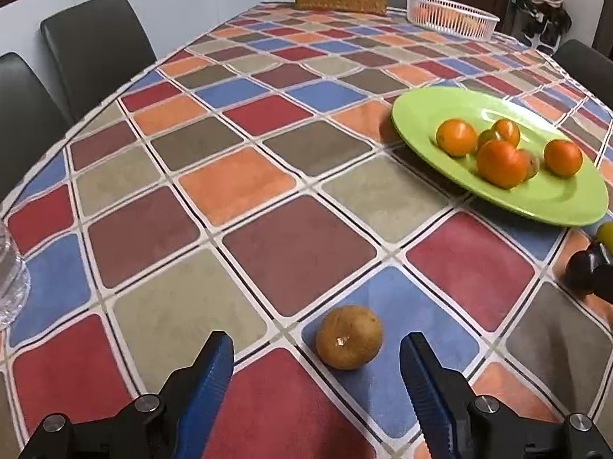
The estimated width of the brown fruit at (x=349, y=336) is 0.03 metres.
